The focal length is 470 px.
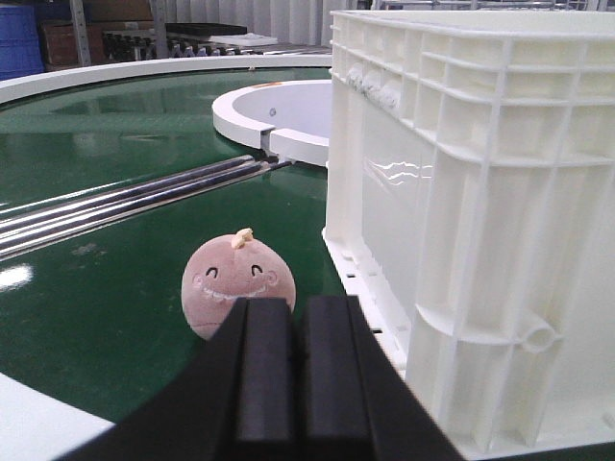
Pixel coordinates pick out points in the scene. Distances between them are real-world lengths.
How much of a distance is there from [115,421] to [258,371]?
24.7cm

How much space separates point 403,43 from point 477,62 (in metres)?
0.076

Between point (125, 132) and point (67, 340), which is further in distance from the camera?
point (125, 132)

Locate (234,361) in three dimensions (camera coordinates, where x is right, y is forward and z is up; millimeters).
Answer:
(-11, 88, -28)

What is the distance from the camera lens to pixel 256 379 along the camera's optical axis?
0.085 metres

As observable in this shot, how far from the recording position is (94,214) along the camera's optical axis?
0.563 metres

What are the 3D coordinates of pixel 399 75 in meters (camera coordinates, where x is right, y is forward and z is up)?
(0.059, 0.268, 0.076)

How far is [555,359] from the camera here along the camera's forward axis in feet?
0.778

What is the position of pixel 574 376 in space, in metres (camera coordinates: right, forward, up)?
(0.151, 0.259, -0.089)

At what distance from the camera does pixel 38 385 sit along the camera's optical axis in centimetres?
31.7

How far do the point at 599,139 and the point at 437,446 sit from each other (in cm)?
17.5

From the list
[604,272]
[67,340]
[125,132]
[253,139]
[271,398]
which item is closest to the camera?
[271,398]

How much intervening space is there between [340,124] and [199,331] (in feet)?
0.711

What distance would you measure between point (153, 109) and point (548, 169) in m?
0.997

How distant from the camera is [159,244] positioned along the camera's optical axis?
49.7cm

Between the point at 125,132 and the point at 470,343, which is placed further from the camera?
the point at 125,132

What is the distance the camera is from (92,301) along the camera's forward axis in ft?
1.330

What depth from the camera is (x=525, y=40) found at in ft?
0.574

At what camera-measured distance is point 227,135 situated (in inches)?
33.34

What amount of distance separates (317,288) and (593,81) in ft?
0.942

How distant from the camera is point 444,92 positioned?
8.18 inches

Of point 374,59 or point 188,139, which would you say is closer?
point 374,59

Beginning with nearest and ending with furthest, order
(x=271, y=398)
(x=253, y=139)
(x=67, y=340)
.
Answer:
1. (x=271, y=398)
2. (x=67, y=340)
3. (x=253, y=139)
